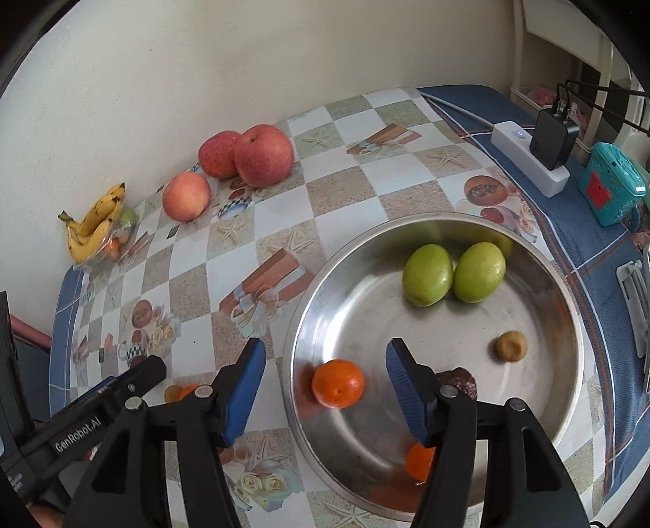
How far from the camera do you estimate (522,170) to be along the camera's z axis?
0.692 ft

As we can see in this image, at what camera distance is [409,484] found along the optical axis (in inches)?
4.98

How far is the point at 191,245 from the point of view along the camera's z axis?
0.28 m

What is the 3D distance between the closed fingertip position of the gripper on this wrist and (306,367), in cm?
5.3

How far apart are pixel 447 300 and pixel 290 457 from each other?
181 millimetres

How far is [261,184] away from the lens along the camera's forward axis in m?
0.28

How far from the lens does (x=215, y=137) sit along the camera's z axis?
0.29 meters

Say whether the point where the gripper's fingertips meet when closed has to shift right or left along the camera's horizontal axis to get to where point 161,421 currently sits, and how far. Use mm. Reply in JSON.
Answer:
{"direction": "left", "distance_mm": 55}

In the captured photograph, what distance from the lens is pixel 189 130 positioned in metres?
0.33

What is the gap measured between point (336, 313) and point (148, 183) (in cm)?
46.5

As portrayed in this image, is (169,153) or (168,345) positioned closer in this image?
(168,345)

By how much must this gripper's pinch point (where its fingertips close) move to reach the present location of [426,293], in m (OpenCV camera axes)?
(0.071, -0.027, 0.035)

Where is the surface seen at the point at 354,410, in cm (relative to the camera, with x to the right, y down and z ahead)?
(2.3, 9.9, 16.9)

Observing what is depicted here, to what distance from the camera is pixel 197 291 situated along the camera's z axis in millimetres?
252

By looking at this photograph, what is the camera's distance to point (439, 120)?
0.27 meters

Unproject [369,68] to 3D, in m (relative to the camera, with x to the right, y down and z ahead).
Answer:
(0.076, -0.347, 0.296)

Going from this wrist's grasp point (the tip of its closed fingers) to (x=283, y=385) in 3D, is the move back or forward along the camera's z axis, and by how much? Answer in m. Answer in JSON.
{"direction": "forward", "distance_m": 0.031}

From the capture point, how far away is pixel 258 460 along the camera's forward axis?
16.6 cm

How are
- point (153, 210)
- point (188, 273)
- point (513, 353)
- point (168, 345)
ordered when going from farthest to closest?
point (153, 210), point (188, 273), point (168, 345), point (513, 353)

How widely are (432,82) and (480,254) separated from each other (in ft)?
1.27

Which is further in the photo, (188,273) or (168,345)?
(188,273)

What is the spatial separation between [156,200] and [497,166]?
0.55m

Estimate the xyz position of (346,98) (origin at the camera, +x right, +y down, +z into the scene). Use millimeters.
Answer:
(39, -309, 342)

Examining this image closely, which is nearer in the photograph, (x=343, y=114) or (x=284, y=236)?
(x=284, y=236)

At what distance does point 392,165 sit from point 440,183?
58 mm

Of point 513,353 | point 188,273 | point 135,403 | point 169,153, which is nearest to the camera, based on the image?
point 135,403

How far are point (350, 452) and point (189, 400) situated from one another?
0.14m
